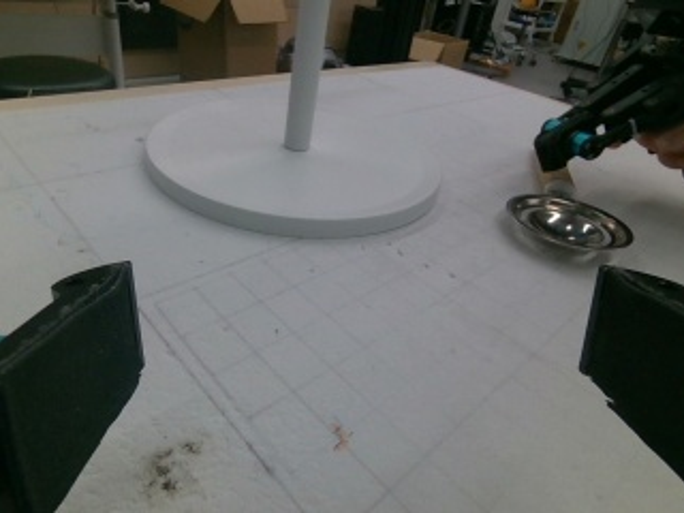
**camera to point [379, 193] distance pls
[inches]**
approximately 11.6 inches

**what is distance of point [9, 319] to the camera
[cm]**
approximately 17.0 centimeters

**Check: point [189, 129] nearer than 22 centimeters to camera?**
no

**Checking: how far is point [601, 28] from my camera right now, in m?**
approximately 3.323 meters

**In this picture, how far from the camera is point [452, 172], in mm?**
approximately 388 millimeters

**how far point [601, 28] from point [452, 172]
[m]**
approximately 3.724 meters

